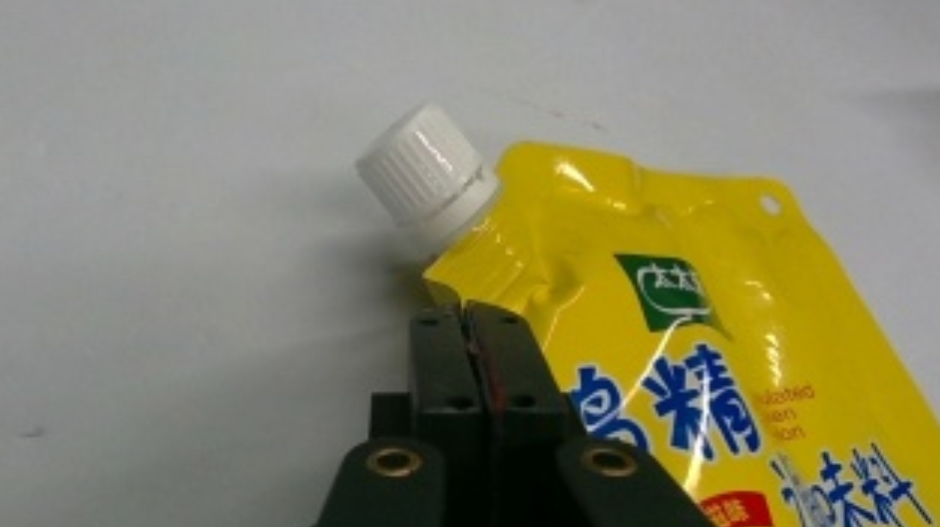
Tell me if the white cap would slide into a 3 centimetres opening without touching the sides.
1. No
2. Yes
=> 2.
